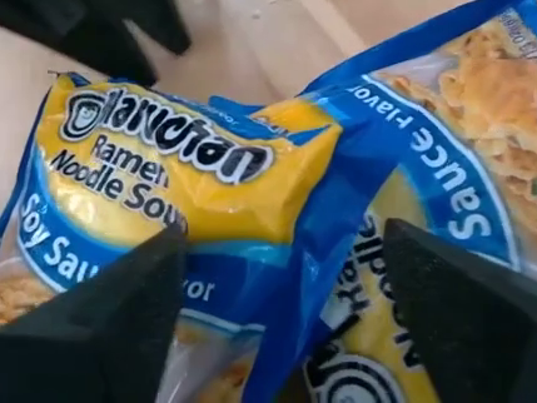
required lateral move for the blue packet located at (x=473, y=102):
Right
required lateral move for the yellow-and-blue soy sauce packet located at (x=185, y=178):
Left
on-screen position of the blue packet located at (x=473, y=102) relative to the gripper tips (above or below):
Above
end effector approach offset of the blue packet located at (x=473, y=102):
0.7 in
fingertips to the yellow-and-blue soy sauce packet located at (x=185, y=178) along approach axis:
0.3 in
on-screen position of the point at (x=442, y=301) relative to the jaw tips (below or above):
Below
